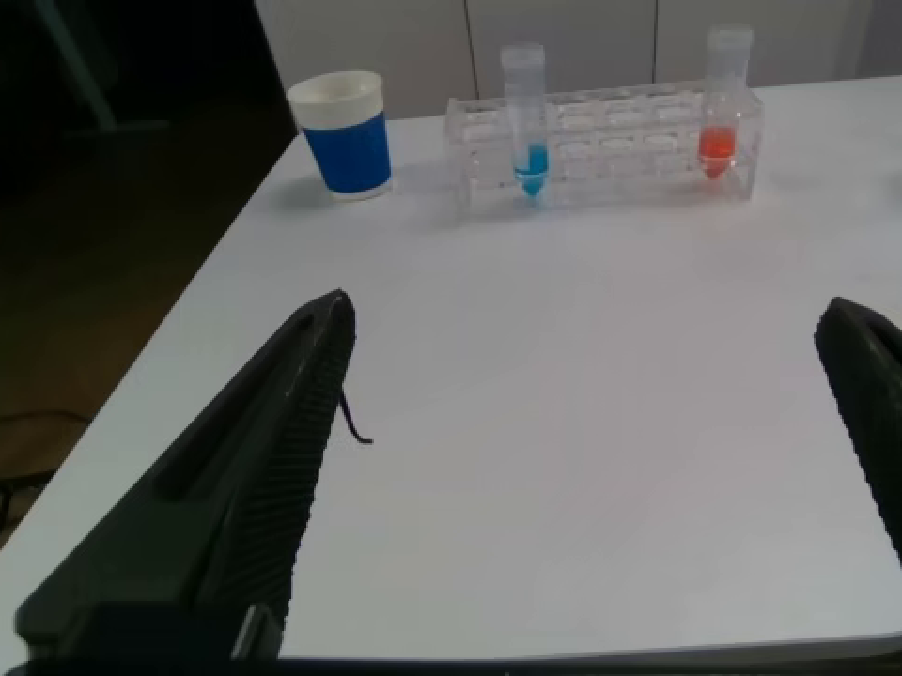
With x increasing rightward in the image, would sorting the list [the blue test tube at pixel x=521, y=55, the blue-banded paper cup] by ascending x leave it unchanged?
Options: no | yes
no
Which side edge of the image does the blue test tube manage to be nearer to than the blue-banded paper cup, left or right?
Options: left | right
right
